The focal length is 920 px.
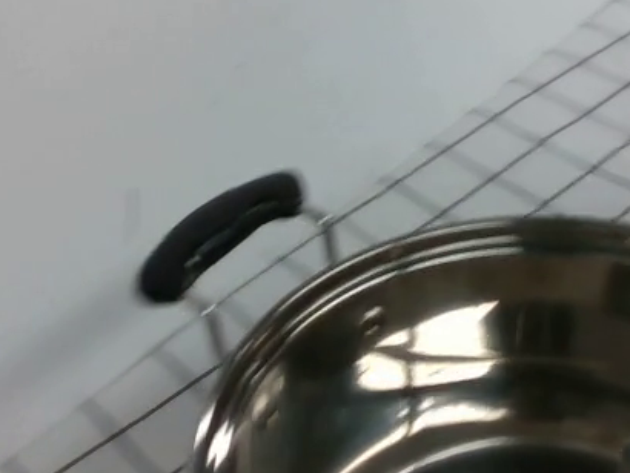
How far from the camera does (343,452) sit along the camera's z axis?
15.61 inches

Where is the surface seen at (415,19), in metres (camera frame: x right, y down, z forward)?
(0.063, -0.136, 0.586)

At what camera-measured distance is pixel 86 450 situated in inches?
19.34

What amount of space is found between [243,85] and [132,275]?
0.12 meters

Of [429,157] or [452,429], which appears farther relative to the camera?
[429,157]

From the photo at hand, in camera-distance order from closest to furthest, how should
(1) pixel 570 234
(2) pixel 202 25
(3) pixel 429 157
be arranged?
(1) pixel 570 234, (2) pixel 202 25, (3) pixel 429 157

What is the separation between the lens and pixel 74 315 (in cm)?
48.2

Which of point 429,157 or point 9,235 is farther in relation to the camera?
point 429,157

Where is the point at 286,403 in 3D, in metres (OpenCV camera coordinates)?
(-0.011, 0.066, 0.366)

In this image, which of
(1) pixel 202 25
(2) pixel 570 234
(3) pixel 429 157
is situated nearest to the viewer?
(2) pixel 570 234

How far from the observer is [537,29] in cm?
71.9

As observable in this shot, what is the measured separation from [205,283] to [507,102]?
30.0cm

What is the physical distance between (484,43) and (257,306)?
0.848 feet

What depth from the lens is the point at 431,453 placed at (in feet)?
1.35

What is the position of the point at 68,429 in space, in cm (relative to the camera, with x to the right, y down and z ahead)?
(-13.3, 10.4, 50.0)

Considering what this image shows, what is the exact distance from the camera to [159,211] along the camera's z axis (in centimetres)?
49.7

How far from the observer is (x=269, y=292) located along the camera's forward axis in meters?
0.58

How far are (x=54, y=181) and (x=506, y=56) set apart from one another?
1.296ft

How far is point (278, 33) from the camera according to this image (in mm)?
507

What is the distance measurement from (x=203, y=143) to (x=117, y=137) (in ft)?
0.19

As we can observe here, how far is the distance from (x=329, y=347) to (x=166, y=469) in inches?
5.98

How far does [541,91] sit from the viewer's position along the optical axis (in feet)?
2.39
